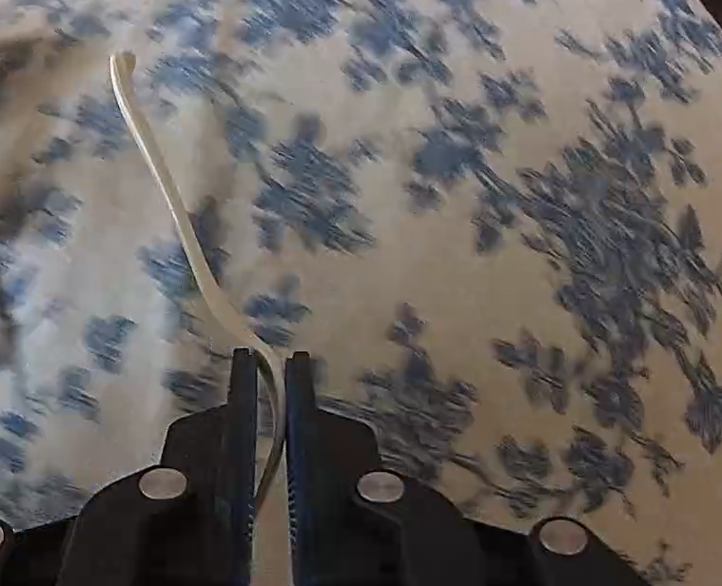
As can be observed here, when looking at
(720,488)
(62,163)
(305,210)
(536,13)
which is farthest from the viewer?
(536,13)

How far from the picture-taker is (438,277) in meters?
0.173

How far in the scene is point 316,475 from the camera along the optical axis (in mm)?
88

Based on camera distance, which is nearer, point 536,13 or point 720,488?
point 720,488

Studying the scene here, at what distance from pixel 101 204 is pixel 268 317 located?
0.266ft

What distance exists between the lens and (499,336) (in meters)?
0.162

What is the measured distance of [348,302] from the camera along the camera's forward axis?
17.1cm

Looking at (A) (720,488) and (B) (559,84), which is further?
(B) (559,84)

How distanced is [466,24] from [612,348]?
149 millimetres

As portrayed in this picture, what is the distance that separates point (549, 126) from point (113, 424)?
0.573 feet

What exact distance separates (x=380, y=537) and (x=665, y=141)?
0.589 ft

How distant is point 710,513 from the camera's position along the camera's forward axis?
0.433 feet

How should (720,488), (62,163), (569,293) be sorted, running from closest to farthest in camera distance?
1. (720,488)
2. (569,293)
3. (62,163)

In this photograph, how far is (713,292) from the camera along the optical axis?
16.2cm

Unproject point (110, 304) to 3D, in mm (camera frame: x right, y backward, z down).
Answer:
(-79, -176, 5)

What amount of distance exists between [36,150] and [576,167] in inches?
8.34

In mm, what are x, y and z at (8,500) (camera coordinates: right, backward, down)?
(-102, -145, 66)

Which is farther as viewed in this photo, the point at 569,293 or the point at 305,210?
the point at 305,210

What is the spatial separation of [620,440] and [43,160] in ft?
0.755

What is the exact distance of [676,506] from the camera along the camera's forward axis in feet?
0.441

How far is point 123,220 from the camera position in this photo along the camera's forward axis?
19.2cm

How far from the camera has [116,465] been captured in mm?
150

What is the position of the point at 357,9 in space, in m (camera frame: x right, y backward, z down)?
(0.001, -0.238, -0.124)
